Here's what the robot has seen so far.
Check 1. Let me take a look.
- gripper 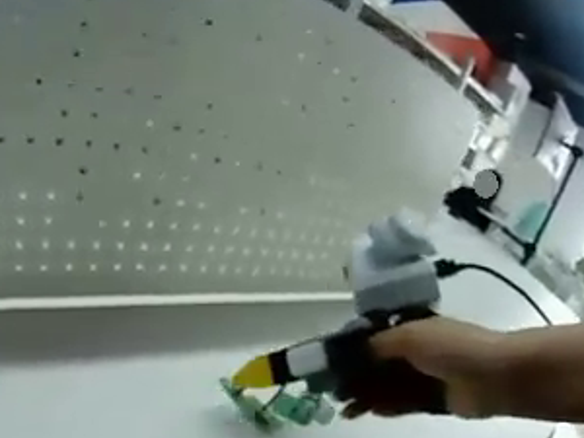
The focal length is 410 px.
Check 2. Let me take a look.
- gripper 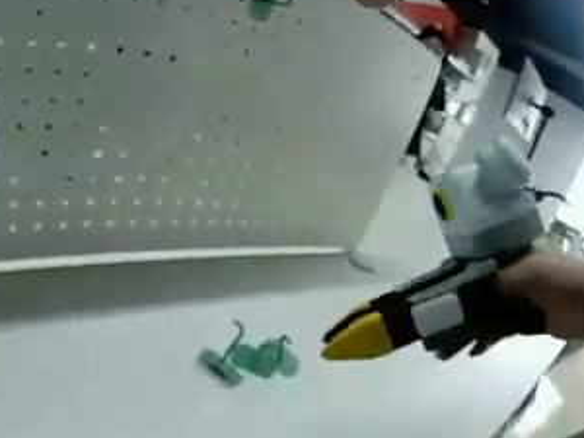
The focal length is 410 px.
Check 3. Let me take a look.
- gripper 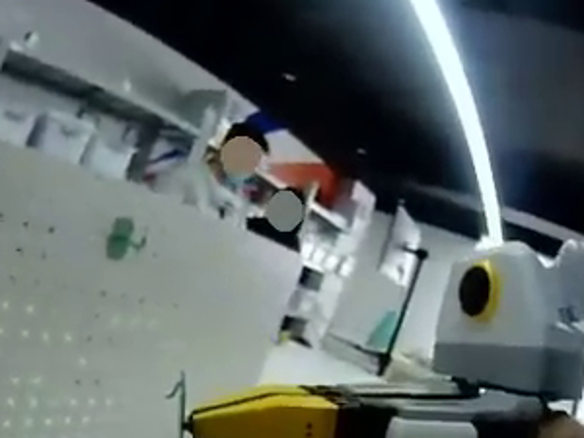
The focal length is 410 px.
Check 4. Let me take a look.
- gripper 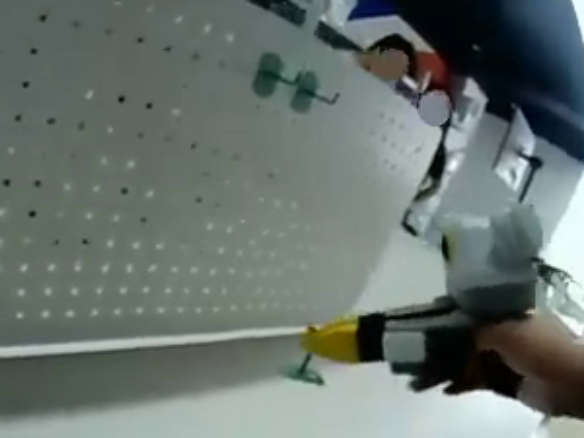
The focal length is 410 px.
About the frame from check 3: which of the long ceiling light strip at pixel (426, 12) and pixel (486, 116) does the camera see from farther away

Pixel (486, 116) is more distant.

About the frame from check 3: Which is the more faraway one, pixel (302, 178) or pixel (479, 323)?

Pixel (302, 178), I'd say.

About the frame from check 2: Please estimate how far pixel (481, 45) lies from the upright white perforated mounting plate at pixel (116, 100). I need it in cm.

Best guess: 525.6cm.

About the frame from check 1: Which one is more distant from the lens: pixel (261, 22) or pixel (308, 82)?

Probably pixel (308, 82).

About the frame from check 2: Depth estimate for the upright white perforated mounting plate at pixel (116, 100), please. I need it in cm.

Roughly 34.2cm from the viewpoint.

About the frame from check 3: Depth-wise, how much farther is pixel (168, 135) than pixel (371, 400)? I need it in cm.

Pixel (168, 135) is 302.9cm farther back.

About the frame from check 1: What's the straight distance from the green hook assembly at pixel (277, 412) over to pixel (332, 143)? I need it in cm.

I get 29.9cm.

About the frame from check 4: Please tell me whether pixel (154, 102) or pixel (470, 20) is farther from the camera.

It would be pixel (470, 20).

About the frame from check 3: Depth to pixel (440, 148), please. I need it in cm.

Depth: 410.9cm.

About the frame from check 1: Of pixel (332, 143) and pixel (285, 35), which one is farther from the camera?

Looks like pixel (332, 143).

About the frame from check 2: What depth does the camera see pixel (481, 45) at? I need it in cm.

Looks like 442.2cm.

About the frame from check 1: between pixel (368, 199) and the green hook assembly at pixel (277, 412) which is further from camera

Pixel (368, 199) is farther.

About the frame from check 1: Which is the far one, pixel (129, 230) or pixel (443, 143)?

That would be pixel (443, 143).

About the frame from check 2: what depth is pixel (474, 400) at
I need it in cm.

Its depth is about 47.7cm.

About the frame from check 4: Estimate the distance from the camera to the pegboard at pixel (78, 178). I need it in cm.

Roughly 30.1cm from the viewpoint.

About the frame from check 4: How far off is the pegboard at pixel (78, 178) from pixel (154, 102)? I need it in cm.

They're about 8.7cm apart.

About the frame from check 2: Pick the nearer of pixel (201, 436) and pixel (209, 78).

Pixel (201, 436) is nearer the lens.

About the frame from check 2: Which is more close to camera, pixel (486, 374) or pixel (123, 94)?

Pixel (123, 94), by the look of it.

